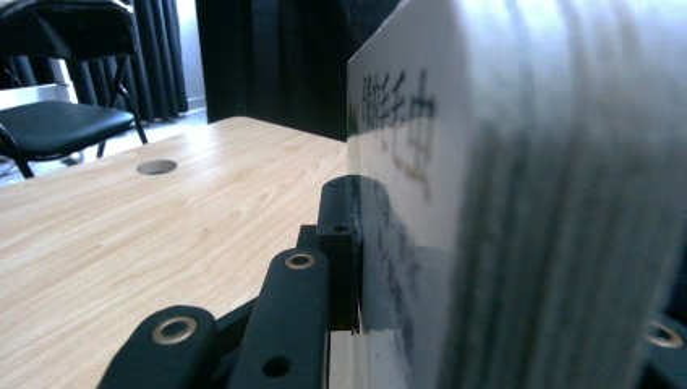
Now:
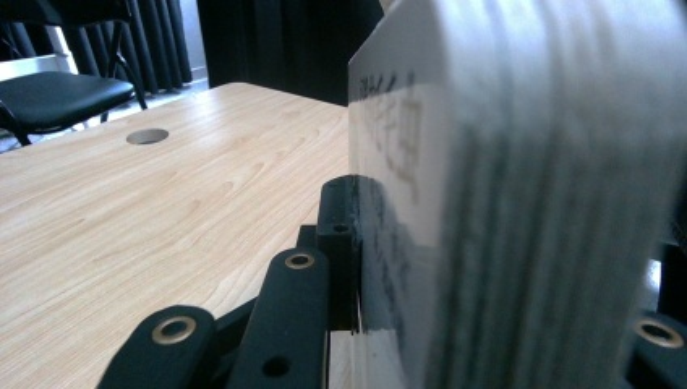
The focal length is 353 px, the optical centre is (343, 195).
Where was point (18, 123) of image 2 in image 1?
[20, 151]
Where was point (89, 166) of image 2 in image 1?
[103, 194]
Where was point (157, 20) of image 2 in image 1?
[157, 53]
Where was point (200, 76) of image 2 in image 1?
[195, 107]
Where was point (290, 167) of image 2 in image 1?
[293, 198]
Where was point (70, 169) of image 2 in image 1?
[85, 197]
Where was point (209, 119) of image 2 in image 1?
[214, 151]
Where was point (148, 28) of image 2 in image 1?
[148, 60]
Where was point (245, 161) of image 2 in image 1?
[250, 192]
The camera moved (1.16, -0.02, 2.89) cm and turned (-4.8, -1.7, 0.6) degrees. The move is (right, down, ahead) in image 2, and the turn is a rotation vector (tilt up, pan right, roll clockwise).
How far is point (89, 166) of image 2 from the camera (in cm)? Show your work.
Match in image 1: (103, 194)
Lens distortion: small
Without the rotation = (103, 194) rotated by (4.8, 1.7, -0.6) degrees = (117, 167)
Disparity in x = 117 - 89 = 28 px
Pixels from centre = 117 - 343 = -226 px
Depth = (focal length * move right - pixels from centre * move ahead) / disparity = (353 * 1.16 - (-226) * 2.89) / 28 = (409.48 - (-653.14)) / 28 = 1062.62 / 28 = 38.0 cm
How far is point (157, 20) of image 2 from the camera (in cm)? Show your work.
Match in image 1: (157, 53)
Lens distortion: small
Without the rotation = (157, 53) rotated by (4.8, 1.7, -0.6) degrees = (162, 22)
Disparity in x = 162 - 157 = 5 px, too small to triangulate
Estimated depth: about 205.1 cm
